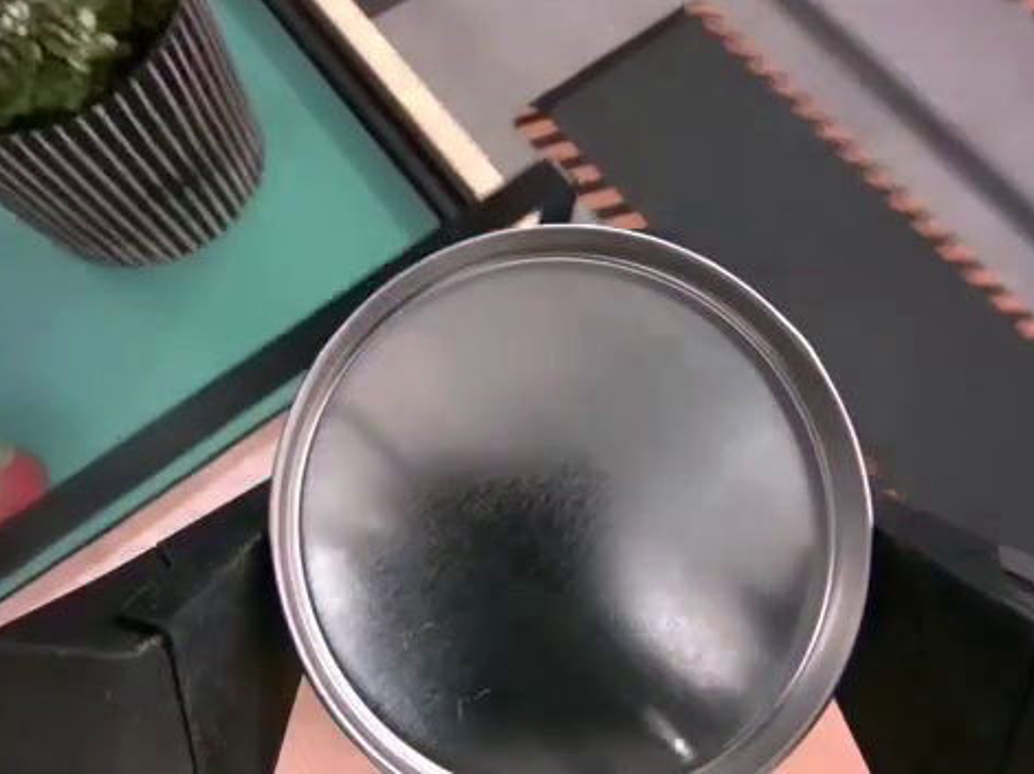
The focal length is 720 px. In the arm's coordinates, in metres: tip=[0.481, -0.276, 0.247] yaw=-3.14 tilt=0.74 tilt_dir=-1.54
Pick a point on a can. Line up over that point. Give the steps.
Can: at (570, 500)
Spot straight below the gripper: (575, 498)
Gap right in the image ~ -0.002 m
Gap up in the image ~ -0.005 m
Image right, in the arm's axes = (cos(yaw), sin(yaw)) = (cos(-3.14), sin(-3.14)) = (-1.000, -0.002)
Image up, in the arm's axes = (-sin(yaw), cos(yaw)) = (0.002, -1.000)
Move = gap right * image right + gap up * image up = -0.002 * (-1.000, -0.002) + (-0.005) * (0.002, -1.000) = (0.002, 0.005) m
New position = tip + move = (0.481, -0.276) + (0.002, 0.005) = (0.483, -0.271) m
Distance to move = sqrt(0.002**2 + 0.005**2) = 0.005 m
Lined up to begin with (within 0.02 m)? 0.005 < 0.02, so yes
